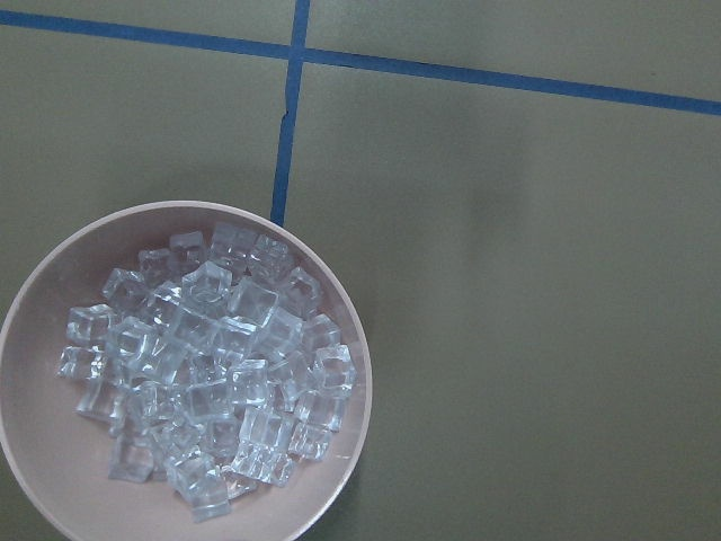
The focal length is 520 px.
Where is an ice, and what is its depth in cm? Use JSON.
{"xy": [88, 324], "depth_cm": 32.3}
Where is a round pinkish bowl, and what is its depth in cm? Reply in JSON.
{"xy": [56, 450], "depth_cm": 30.9}
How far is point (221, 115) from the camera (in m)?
0.38
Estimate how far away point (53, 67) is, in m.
0.37
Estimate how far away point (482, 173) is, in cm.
38.3
